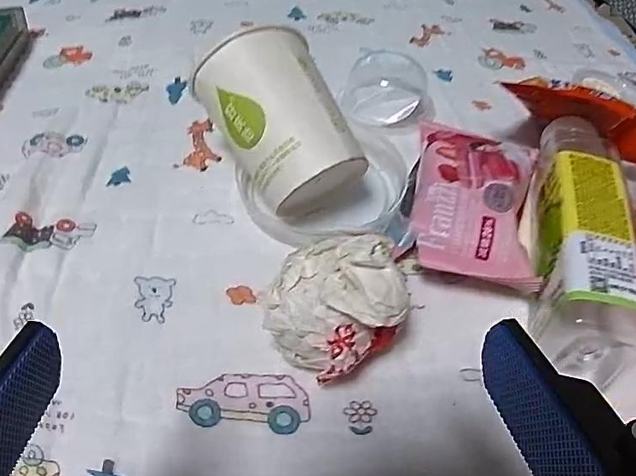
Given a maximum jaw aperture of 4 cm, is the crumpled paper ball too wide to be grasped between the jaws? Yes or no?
yes

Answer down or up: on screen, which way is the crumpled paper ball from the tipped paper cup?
down

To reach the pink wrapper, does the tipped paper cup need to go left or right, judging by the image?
right

